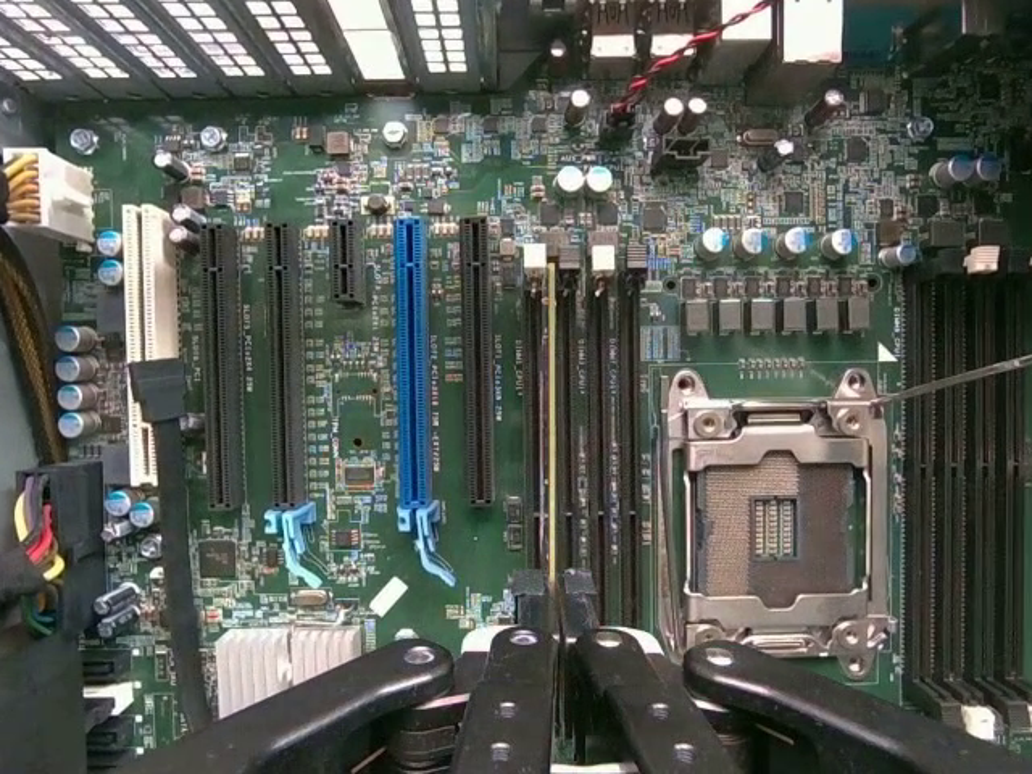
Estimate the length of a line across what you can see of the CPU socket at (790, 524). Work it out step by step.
Actual size ≈ 7.5 cm
Edges: (663, 526), (887, 524)
Size in pixels = √((887 - 663)² + (526 - 524)²) = 224 px
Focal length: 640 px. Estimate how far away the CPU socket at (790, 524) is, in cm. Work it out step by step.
Depth = focal length × actual size / size in pixels = 640 × 7.5 / 224 = 21.4 cm
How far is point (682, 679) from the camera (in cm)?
9.7
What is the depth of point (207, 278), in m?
0.198
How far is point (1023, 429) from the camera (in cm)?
20.6
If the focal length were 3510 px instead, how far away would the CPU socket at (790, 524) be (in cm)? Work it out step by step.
Depth = focal length × actual size / size in pixels = 3510 × 7.5 / 224 = 117.5 cm
